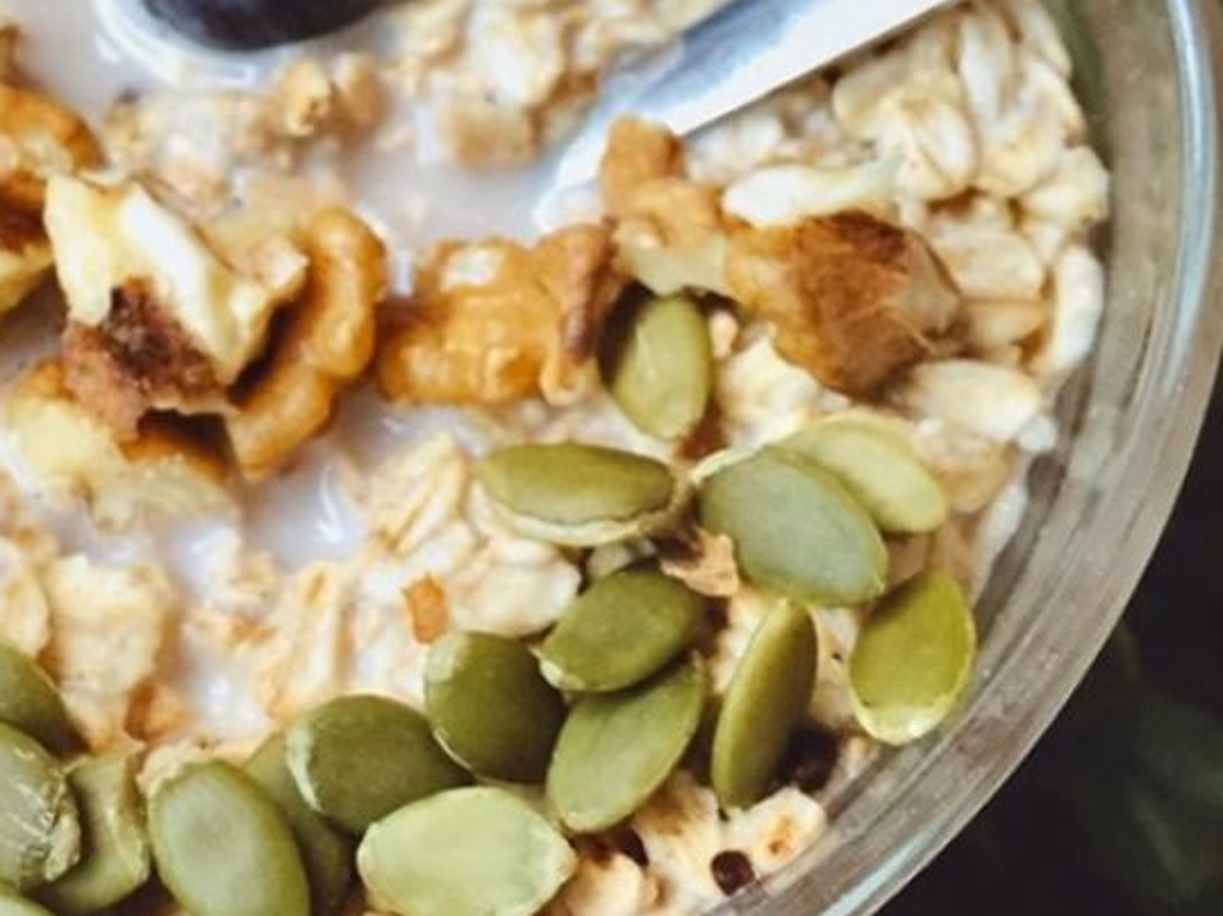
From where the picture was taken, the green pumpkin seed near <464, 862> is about 22 cm away.
